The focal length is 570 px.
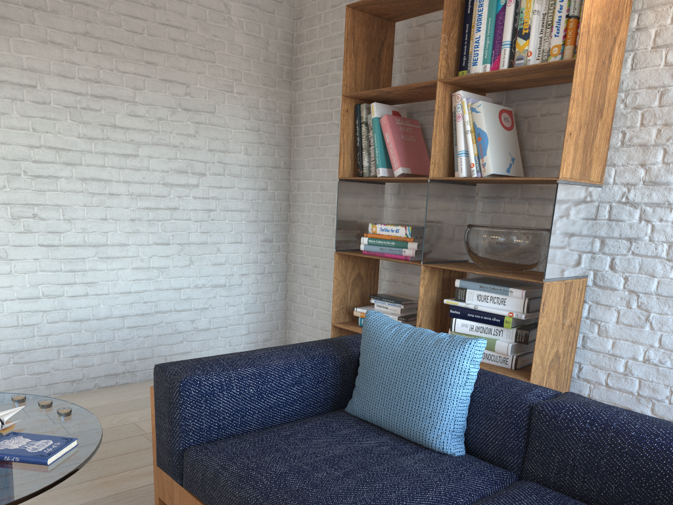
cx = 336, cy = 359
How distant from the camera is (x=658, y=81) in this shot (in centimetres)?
228

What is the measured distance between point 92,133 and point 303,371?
2.10 m

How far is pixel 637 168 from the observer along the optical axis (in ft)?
7.83

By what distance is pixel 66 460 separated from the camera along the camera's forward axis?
173 cm

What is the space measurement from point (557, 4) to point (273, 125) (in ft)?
7.21

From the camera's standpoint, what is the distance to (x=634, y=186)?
241 cm

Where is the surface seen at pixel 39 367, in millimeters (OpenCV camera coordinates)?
(-1729, 46, 3339)

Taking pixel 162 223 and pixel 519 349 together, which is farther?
pixel 162 223

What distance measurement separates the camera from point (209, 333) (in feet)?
13.2

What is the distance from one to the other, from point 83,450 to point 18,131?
2.09m

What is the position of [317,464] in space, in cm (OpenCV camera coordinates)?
(-6, 32, 176)

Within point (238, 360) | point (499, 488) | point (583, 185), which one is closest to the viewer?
point (499, 488)

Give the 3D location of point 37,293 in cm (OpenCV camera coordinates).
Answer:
(-169, -37, 324)

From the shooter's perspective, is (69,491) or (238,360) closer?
(238,360)

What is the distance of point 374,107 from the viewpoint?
9.85 ft

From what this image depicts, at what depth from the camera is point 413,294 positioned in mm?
3425

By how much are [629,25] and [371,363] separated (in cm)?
176

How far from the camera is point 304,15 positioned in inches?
150

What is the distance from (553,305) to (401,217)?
4.21 ft

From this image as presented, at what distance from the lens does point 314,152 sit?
3.93 m

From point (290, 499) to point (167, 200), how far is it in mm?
2623

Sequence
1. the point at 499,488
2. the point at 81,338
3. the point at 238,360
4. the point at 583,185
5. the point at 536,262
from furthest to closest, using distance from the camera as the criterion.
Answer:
the point at 81,338 → the point at 536,262 → the point at 583,185 → the point at 238,360 → the point at 499,488

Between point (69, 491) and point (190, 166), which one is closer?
point (69, 491)
